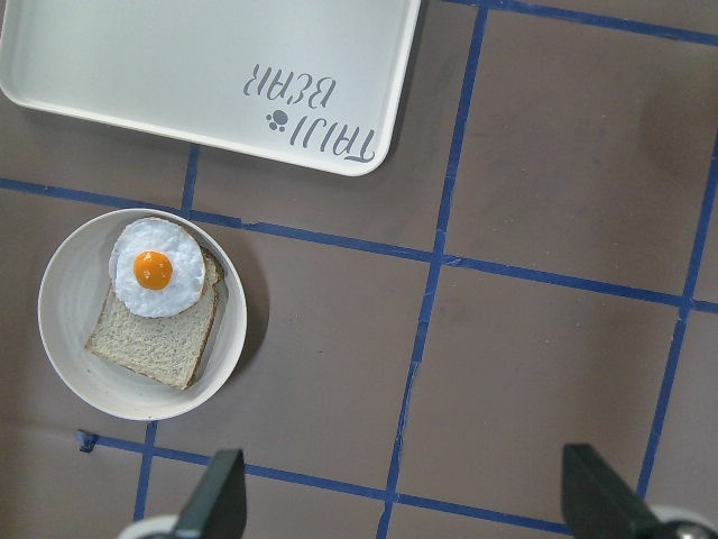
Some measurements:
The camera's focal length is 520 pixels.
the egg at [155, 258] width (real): 9cm
